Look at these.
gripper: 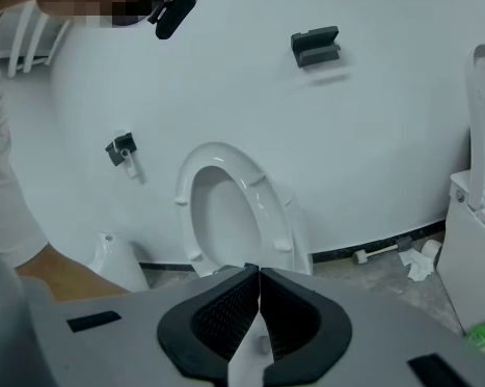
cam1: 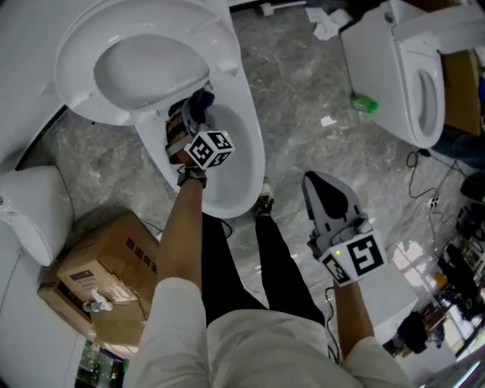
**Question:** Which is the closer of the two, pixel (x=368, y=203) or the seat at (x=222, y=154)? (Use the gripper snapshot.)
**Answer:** seat at (x=222, y=154)

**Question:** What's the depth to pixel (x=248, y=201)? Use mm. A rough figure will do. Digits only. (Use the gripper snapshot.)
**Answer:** 393

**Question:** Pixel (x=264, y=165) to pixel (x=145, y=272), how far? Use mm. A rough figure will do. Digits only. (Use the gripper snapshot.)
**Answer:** 1597

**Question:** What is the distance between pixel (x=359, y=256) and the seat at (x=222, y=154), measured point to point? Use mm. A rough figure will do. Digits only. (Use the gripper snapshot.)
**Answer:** 865

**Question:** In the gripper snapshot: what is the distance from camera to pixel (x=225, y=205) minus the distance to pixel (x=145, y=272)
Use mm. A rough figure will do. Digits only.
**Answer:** -945

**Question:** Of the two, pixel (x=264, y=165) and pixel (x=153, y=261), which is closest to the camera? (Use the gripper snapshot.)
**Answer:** pixel (x=264, y=165)

